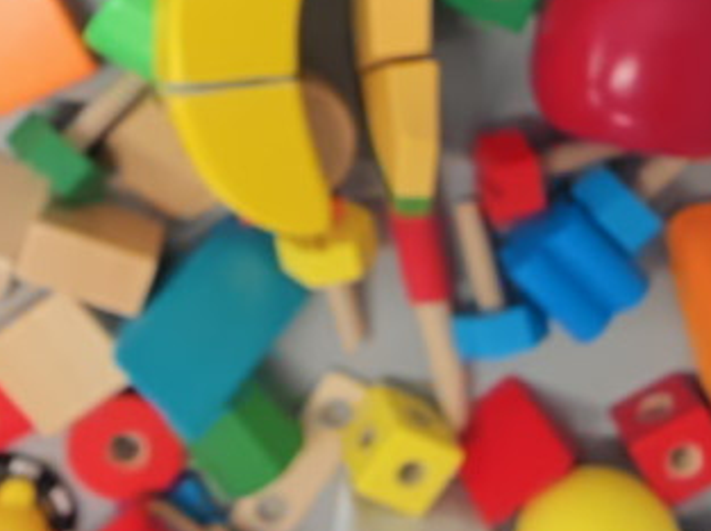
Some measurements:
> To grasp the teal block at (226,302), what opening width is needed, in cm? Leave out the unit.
4.4
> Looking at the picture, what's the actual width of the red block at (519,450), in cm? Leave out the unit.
3.9
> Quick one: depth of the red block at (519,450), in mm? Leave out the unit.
430
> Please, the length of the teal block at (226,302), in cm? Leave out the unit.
6.9
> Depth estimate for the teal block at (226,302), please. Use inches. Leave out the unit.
16.3
